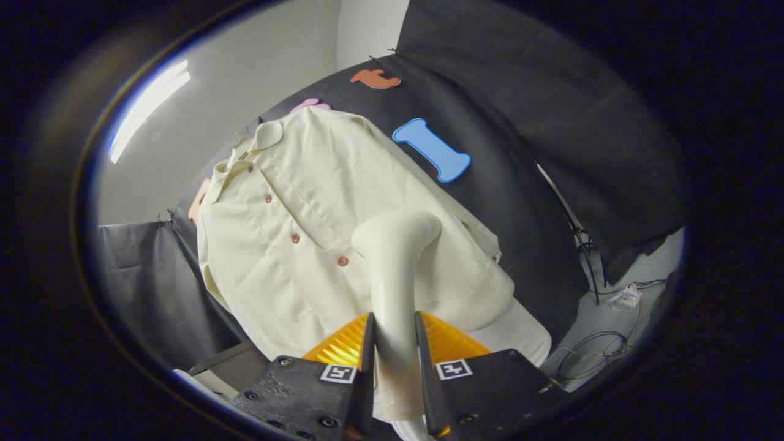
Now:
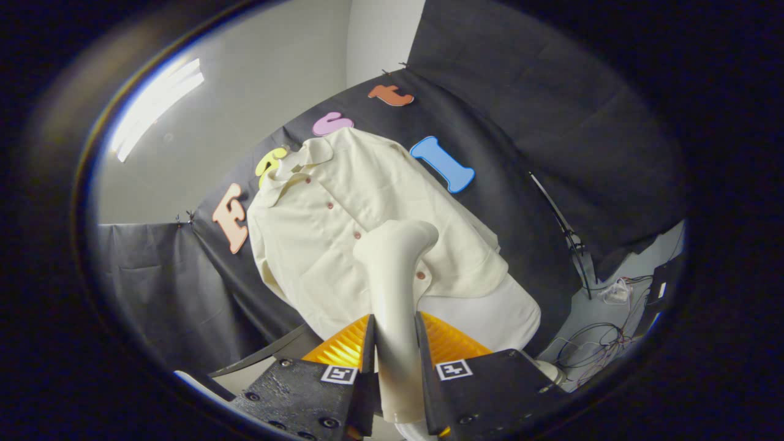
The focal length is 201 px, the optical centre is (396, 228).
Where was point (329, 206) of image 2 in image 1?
[268, 199]
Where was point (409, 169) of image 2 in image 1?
[372, 147]
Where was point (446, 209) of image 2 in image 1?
[423, 200]
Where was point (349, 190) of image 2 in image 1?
[293, 178]
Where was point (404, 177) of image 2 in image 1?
[364, 156]
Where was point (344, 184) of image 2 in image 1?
[288, 171]
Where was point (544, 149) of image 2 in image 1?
[550, 135]
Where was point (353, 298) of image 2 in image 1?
[293, 319]
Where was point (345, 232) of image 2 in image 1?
[281, 233]
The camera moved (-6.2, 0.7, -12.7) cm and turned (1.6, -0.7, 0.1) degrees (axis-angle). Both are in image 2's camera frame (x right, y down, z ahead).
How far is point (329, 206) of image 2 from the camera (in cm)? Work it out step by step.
Same point in image 1: (268, 199)
Lens distortion: too large to triangulate
Depth by eye ≈ 40.6 cm
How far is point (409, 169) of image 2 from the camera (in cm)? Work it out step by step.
Same point in image 1: (372, 147)
Lens distortion: too large to triangulate
Depth by eye ≈ 41.3 cm
